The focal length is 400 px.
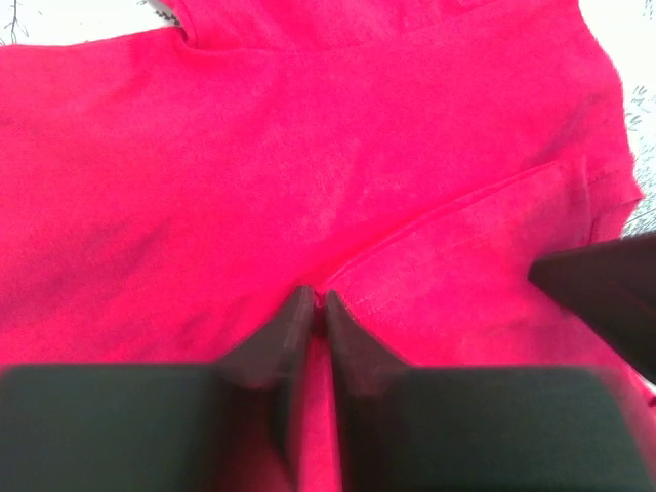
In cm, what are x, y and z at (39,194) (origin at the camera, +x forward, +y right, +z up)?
(13.6, -9.6, 1.9)

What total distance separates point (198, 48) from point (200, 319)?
4.11 inches

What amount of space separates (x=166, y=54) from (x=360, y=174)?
3.53 inches

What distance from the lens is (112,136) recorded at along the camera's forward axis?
0.142 metres

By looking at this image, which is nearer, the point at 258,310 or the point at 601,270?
the point at 258,310

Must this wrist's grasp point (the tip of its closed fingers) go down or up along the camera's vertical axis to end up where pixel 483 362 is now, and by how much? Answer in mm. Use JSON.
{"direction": "down", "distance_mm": 37}

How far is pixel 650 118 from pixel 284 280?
255mm

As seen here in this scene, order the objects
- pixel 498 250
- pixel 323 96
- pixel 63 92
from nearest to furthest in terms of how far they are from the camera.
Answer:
1. pixel 63 92
2. pixel 323 96
3. pixel 498 250

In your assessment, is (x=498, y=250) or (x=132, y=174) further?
(x=498, y=250)

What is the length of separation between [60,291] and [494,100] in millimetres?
208

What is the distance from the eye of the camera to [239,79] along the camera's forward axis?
158 mm

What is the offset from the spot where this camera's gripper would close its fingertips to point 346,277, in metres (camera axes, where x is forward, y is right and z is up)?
(0.021, 0.013, 0.006)

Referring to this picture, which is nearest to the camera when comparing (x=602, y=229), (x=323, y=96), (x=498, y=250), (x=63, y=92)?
(x=63, y=92)

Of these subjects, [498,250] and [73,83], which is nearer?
[73,83]

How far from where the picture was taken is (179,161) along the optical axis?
0.490ft

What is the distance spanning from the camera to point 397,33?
0.183 metres

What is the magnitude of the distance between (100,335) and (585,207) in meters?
0.242

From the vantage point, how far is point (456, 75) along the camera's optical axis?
0.631 feet

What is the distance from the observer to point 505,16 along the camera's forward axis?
20.1cm

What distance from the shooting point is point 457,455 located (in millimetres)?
29

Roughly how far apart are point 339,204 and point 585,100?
15.4 centimetres

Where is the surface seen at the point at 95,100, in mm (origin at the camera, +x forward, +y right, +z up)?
(142, -80, 53)

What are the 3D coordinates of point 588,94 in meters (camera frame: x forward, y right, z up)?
(0.214, 0.145, 0.084)

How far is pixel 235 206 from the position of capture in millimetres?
156

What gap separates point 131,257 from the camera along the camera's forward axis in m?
0.146

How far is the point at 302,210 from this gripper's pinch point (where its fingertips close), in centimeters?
3.8

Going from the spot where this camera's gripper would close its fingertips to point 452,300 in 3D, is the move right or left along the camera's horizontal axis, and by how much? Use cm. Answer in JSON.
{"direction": "right", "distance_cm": 6.3}
